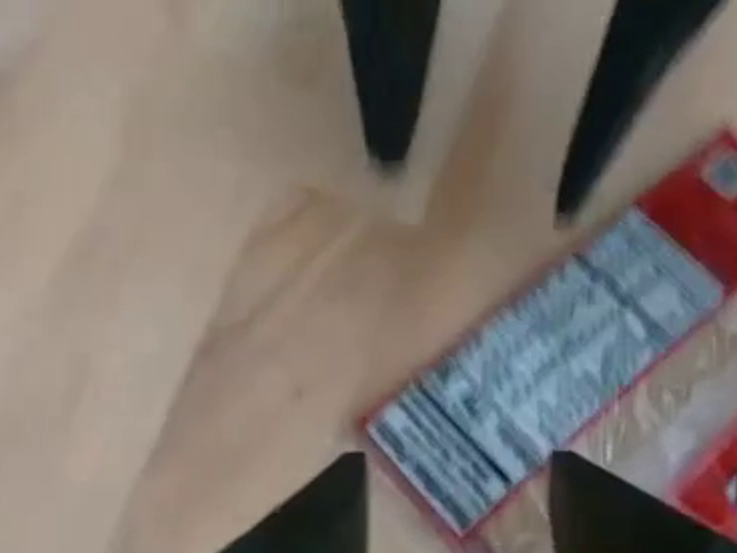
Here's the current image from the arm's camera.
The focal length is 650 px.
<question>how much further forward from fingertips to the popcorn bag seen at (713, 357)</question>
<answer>9.2cm</answer>
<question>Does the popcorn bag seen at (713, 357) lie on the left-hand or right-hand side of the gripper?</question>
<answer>Right</answer>
